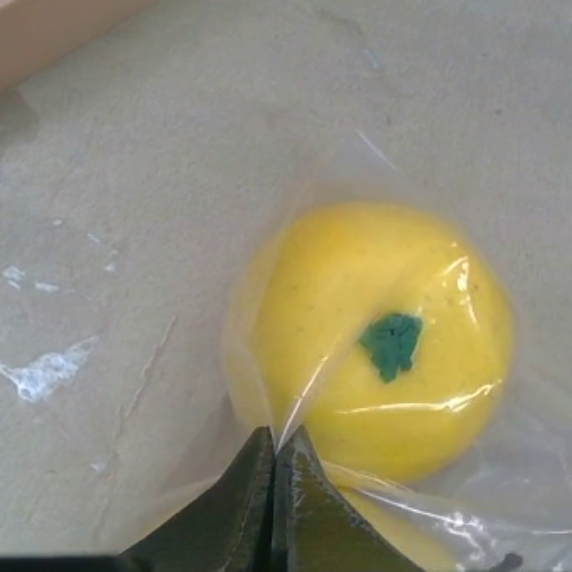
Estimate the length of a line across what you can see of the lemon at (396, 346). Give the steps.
Physical span ≈ 9.1 cm
Edge pixels: (242, 275), (500, 394)
Span in pixels = √((500 − 242)² + (394 − 275)²) = 284 px
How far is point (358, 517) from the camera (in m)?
0.09
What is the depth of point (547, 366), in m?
0.25
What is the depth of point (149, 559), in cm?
7.6
